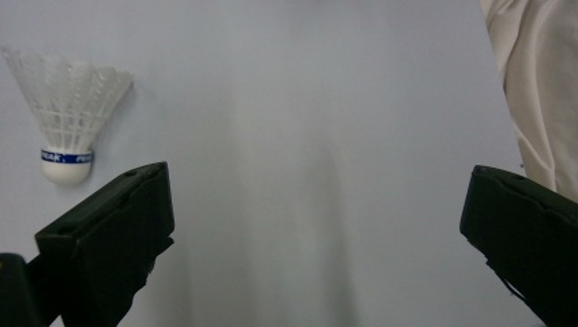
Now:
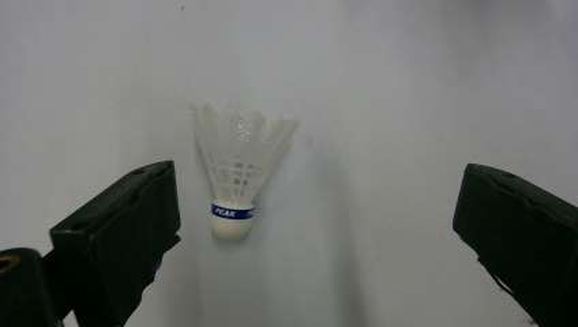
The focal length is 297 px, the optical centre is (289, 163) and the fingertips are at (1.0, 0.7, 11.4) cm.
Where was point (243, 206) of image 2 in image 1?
[79, 152]
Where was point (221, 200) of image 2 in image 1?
[51, 146]
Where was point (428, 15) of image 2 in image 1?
out of view
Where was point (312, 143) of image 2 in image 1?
[154, 96]
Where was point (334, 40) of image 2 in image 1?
out of view
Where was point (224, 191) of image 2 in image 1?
[54, 137]
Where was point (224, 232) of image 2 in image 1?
[58, 176]
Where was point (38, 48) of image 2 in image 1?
out of view
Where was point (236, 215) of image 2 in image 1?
[70, 160]
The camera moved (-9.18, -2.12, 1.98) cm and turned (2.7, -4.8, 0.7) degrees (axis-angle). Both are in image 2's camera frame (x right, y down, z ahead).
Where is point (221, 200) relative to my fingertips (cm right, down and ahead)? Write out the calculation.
Same point in image 1: (51, 146)
Lens distortion: small
With the camera's turn undone = (51, 146) rotated by (-2.7, 4.8, -0.7) degrees = (90, 163)
Shift in x = 90 − 221 = -131 px
Pixels from centre = 90 − 289 = -199 px
Depth = (focal length × move right − pixels from centre × move ahead) / shift = (297 × (-9.18) − (-199) × 1.98) / (-131) = (-2726.46 − (-394.02)) / (-131) = -2332.44 / (-131) = 17.8 cm
Right of the camera = (x − centre x) × depth / focal length = (221 − 289) × 17.8 / 297 = -4.1 cm
Down from the camera = (y − centre y) × depth / focal length = (200 − 163) × 17.8 / 297 = 2.2 cm
From the fingertips = (right, down, depth) − fingertips = (-4.1, 2.2, 17.8) − (1.0, 0.7, 11.4) = (-5.1, 1.5, 6.4) cm
Is that point where the fingertips would close? no
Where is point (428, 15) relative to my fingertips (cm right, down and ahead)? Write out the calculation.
Same point in image 1: out of view, so can't triangulate
Depth by eye ≈ 20.1 cm
Right of the camera = (x − centre x) × depth / focal length = (428 − 289) × 20.1 / 297 = 9.4 cm
Down from the camera = (y − centre y) × depth / focal length = (15 − 163) × 20.1 / 297 = -10.0 cm
From the fingertips = (right, down, depth) − fingertips = (9.4, -10.0, 20.1) − (1.0, 0.7, 11.4) = (8.4, -10.7, 8.7) cm
Is that point where the fingertips would close? no
